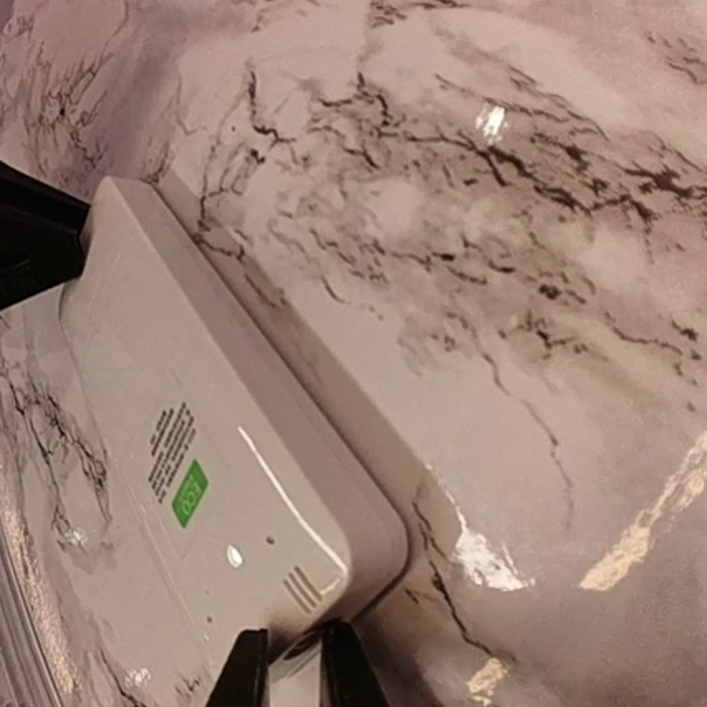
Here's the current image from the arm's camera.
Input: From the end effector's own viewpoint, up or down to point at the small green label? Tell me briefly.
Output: Up, in its own frame.
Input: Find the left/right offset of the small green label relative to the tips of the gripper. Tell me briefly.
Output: About 20 mm left, I think.
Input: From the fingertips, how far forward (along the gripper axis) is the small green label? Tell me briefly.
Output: The small green label: 27 mm.
